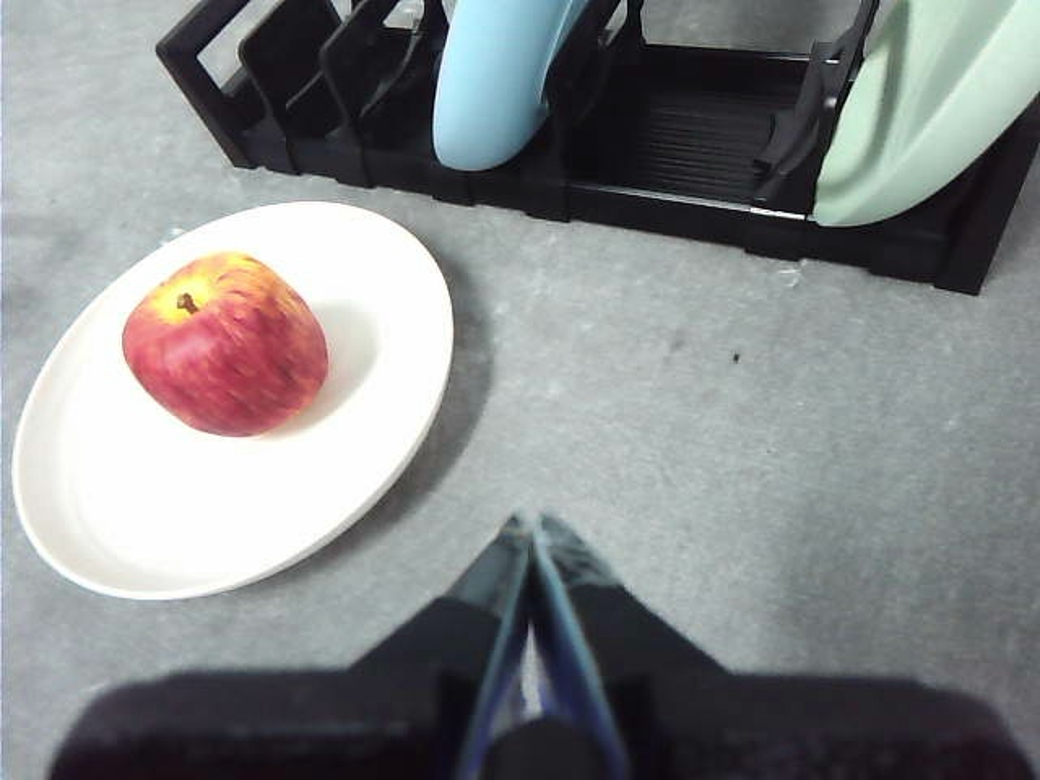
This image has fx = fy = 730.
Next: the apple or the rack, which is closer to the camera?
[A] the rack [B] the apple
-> B
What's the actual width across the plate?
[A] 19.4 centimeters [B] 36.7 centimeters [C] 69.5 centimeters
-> A
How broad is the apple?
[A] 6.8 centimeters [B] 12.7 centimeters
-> A
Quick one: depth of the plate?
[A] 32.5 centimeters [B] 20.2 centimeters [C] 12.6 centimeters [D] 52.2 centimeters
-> A
